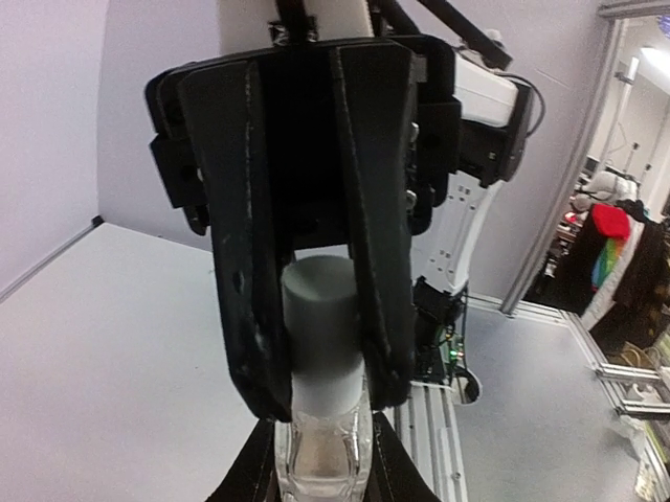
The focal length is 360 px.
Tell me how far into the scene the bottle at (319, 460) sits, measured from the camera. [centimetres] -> approx. 6.6 cm
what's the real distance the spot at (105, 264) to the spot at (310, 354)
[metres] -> approx. 0.729 m
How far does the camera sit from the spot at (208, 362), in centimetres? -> approx. 50.3 cm
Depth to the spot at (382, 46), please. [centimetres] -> approx. 8.1 cm
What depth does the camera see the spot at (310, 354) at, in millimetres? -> approx. 66 mm
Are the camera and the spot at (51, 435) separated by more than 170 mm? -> yes
